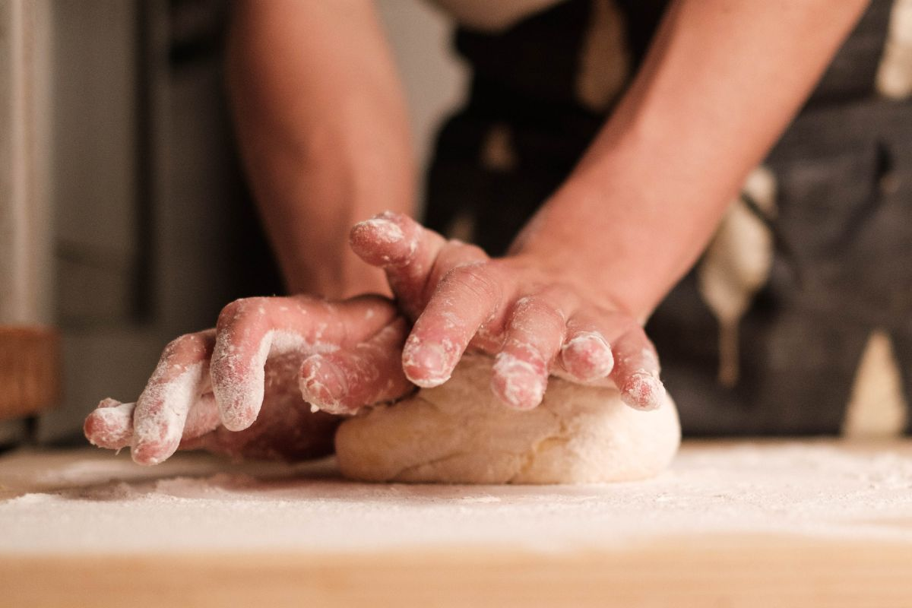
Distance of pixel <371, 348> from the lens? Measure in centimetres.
It's roughly 60.0 cm from the lens.
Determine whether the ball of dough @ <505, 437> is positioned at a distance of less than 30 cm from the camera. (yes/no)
no
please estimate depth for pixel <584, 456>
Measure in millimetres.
About 613 mm from the camera.
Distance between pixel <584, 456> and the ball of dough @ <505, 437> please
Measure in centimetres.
They're about 4.0 cm apart.
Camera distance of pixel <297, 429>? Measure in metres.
0.648 m from the camera.
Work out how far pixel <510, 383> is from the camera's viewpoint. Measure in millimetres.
Estimated at 516 mm.
